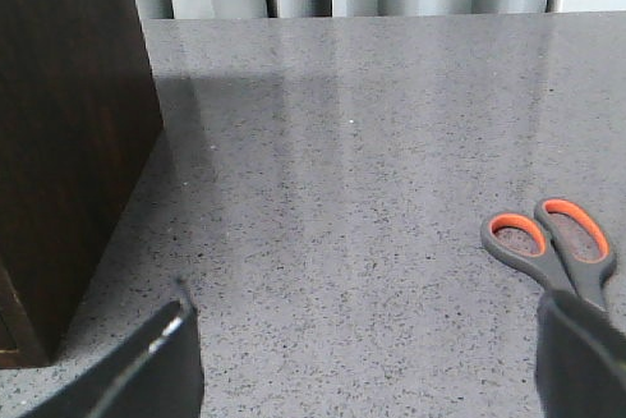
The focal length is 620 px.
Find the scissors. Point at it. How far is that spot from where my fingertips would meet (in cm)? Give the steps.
Where the fingertips would meet: pixel (372, 338), depth ≈ 11.7 cm
Scissors: pixel (556, 267), depth ≈ 37.6 cm
Ahead = object depth - fingertip depth = 37.6 - 11.7 = 25.9 cm
Right of the fingertips ≈ 11.1 cm
Down from the fingertips ≈ 2.8 cm
Total distance = sqrt(ahead^2 + right^2 + down^2) = sqrt(25.9^2 + 11.1^2 + 2.8^2) = 28.3 cm
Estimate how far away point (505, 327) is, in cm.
35.1
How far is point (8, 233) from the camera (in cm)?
29.6
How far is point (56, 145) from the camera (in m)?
0.34
